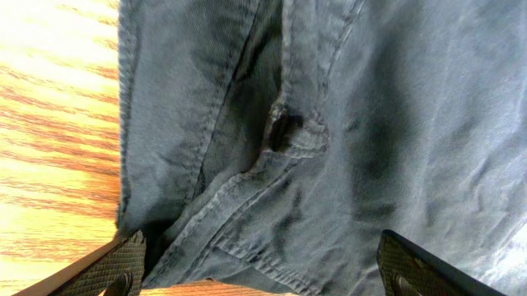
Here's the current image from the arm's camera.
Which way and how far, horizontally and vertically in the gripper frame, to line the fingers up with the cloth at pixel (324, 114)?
Right by 2.7cm, then up by 3.5cm.
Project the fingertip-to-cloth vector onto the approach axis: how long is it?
Roughly 3.9cm.
